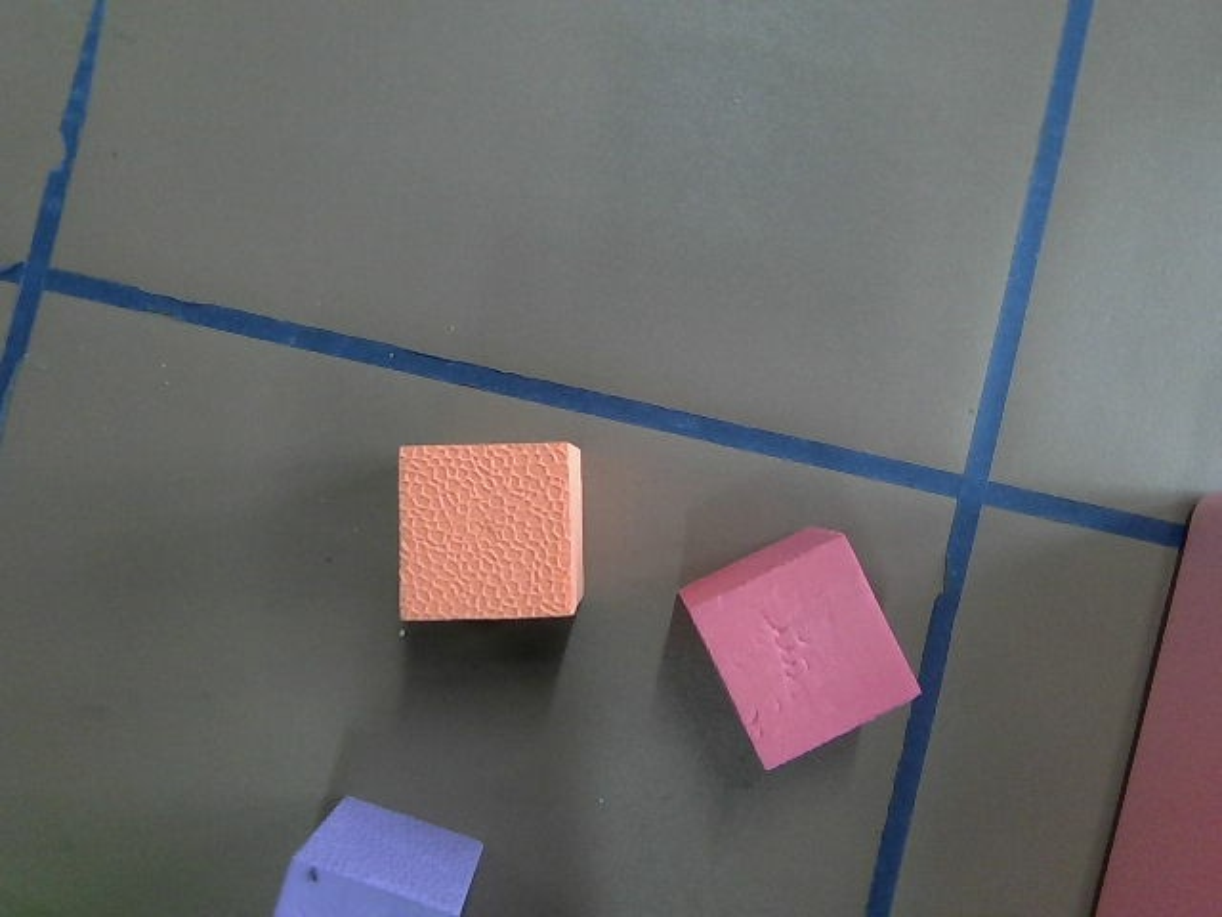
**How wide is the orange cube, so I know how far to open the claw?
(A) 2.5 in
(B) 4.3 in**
(A) 2.5 in

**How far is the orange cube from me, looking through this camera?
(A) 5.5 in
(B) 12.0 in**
(B) 12.0 in

